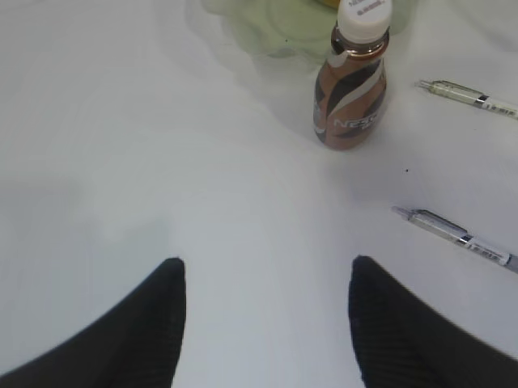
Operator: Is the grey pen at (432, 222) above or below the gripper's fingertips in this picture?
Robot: Above.
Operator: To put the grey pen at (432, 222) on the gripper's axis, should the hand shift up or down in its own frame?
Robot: Down.
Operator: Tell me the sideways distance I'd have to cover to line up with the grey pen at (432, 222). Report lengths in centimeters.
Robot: 14.5 centimeters to the right.
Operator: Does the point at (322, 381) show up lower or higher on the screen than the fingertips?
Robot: Lower.
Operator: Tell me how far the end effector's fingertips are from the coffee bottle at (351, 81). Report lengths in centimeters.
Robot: 20.1 centimeters.
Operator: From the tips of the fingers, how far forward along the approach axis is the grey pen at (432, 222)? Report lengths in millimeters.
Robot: 210 millimeters.
